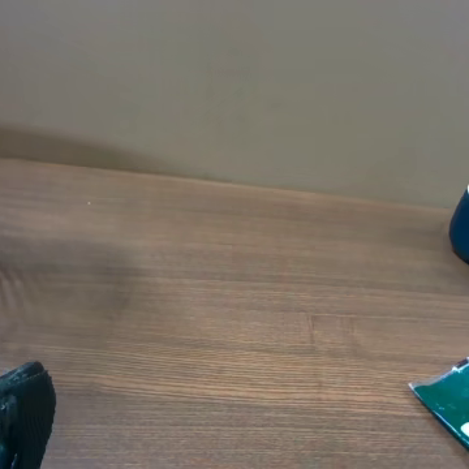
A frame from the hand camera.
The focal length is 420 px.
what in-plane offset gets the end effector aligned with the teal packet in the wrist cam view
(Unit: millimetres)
right: 143 millimetres / down: 185 millimetres
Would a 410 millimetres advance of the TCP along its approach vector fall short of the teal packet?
nope
